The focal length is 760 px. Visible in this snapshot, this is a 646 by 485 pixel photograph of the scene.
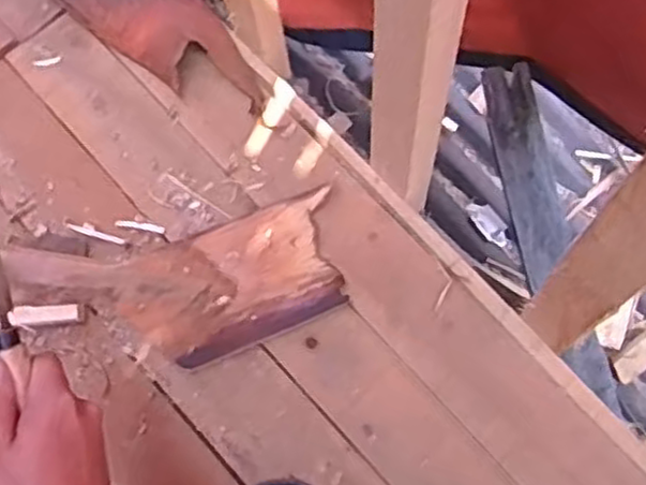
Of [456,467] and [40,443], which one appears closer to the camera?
[40,443]

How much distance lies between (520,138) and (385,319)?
593 millimetres

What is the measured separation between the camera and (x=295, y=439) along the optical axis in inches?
26.38

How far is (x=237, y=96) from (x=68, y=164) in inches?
6.90

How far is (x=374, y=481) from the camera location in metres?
0.652

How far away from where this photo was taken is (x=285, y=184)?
0.736m

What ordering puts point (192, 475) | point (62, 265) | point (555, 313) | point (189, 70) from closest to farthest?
point (62, 265), point (555, 313), point (192, 475), point (189, 70)

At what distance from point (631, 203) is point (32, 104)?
597mm

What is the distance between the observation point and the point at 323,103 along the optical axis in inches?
52.18

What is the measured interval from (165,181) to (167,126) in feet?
0.188

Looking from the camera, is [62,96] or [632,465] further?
[62,96]

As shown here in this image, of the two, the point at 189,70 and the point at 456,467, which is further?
the point at 189,70

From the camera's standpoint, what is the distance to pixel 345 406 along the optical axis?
0.673 metres

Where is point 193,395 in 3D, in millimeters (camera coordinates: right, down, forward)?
(-114, 138, 684)

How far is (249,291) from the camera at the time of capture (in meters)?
0.701

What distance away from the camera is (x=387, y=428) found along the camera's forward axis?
0.664 meters

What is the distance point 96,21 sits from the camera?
772mm

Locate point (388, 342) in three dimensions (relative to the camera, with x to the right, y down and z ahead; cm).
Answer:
(6.0, 9.2, 68.4)

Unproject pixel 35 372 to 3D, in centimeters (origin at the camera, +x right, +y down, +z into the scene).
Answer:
(-17.5, 8.1, 47.9)

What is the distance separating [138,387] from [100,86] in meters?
0.302

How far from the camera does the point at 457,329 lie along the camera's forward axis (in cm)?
68.0

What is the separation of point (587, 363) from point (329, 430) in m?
0.624

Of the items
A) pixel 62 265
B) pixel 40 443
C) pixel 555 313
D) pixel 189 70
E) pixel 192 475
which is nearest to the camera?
pixel 40 443
